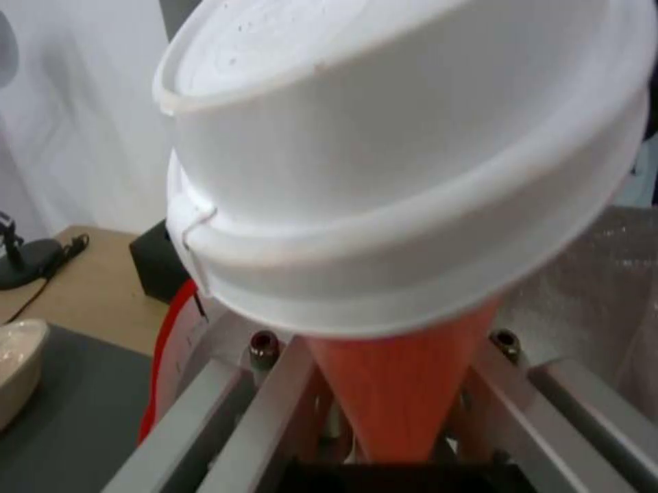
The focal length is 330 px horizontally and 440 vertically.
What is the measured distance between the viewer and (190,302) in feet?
0.69

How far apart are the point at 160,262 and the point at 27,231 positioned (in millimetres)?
794

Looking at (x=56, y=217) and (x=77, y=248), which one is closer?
(x=77, y=248)

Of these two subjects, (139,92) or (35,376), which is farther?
(139,92)

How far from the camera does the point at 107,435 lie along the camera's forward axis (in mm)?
489

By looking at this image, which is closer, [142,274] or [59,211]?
[142,274]

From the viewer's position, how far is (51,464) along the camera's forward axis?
466 mm

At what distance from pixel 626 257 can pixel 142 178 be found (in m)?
0.92

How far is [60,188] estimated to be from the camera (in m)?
0.98

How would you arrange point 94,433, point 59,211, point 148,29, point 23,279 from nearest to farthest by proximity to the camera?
point 94,433, point 148,29, point 23,279, point 59,211

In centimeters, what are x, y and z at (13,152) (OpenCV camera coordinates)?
(-96.7, -22.0, 100.1)

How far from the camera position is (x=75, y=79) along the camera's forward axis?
78.7cm

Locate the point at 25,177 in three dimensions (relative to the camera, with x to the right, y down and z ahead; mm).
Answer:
(-957, -168, 1027)

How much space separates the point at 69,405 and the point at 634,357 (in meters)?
0.72

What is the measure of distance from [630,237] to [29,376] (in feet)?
2.47

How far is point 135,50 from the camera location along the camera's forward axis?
689mm

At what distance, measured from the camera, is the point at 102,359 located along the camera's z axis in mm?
595

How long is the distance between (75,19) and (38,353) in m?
0.55

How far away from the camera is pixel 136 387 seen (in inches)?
21.35

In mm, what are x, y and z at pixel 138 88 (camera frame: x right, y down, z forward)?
(-423, -264, 724)

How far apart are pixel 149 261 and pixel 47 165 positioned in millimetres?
608

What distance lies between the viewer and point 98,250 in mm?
871

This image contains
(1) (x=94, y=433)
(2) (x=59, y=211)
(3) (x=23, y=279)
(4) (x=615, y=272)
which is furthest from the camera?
(2) (x=59, y=211)
